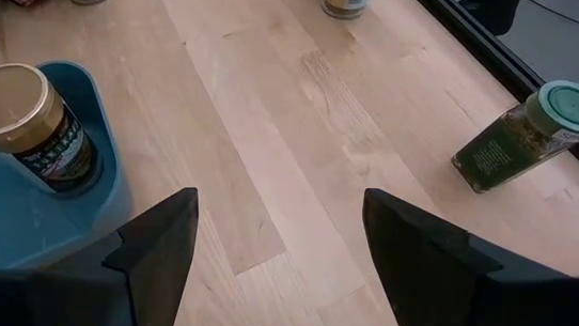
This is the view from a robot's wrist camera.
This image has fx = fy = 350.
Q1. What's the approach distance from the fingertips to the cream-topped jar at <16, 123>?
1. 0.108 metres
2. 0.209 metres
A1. 1

